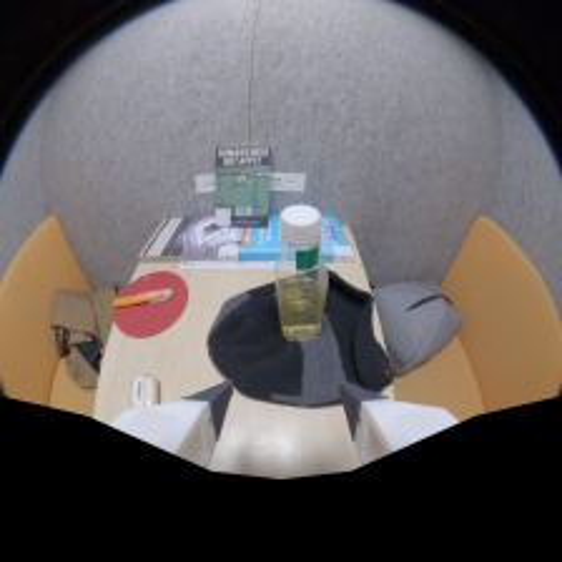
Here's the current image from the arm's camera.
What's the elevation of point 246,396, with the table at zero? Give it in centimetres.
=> 0.0 centimeters
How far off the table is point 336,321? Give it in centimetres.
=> 2.3 centimeters
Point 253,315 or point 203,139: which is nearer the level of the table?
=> point 253,315
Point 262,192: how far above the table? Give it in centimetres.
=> 11.5 centimeters
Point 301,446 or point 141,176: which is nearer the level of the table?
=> point 301,446
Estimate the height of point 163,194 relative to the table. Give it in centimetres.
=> 10.9 centimeters
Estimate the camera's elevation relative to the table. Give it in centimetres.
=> 29.7 centimeters
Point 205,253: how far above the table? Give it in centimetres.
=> 2.1 centimeters
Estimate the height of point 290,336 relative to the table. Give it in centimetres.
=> 2.3 centimeters
